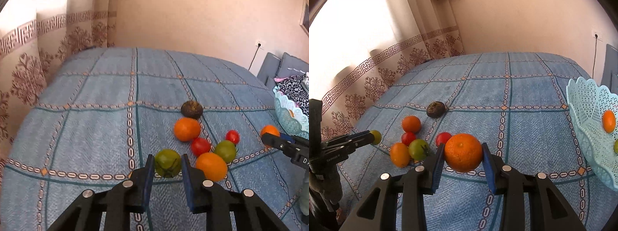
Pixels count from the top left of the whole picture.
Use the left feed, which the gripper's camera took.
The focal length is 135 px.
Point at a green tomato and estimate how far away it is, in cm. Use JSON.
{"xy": [167, 163], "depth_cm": 11.5}
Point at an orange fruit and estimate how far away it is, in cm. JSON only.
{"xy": [187, 128], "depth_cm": 18.7}
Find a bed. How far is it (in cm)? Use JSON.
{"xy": [98, 115], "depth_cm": 20.1}
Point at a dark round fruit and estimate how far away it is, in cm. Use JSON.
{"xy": [192, 109], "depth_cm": 23.5}
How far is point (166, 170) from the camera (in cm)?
11.6
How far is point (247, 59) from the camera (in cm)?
124.3
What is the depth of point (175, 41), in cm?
105.8
